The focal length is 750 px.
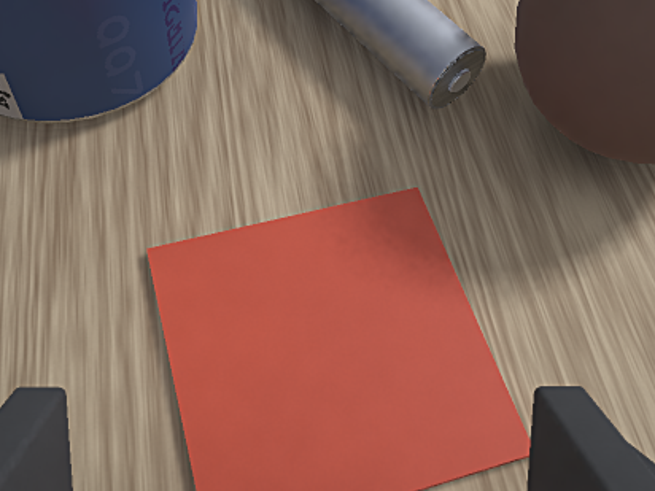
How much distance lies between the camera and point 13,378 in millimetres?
163

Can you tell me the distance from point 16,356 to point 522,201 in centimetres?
12.8

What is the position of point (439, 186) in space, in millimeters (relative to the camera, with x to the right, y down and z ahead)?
(29, -15, 196)

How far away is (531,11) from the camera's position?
0.175 metres

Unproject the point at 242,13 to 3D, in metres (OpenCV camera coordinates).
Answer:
(-0.026, -0.070, 0.222)

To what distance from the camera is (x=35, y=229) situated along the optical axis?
0.182 metres

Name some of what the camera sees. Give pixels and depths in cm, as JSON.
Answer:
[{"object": "battery", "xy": [379, 8], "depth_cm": 20.0}, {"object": "tile", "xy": [326, 367], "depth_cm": 16.7}]

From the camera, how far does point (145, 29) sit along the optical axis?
7.13 inches

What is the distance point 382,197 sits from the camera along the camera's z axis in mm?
190

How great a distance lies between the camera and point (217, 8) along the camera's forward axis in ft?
0.730

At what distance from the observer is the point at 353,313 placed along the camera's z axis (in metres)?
0.174

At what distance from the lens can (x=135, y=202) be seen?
7.37 inches

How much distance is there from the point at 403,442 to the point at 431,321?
29mm

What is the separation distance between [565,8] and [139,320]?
11.8 cm
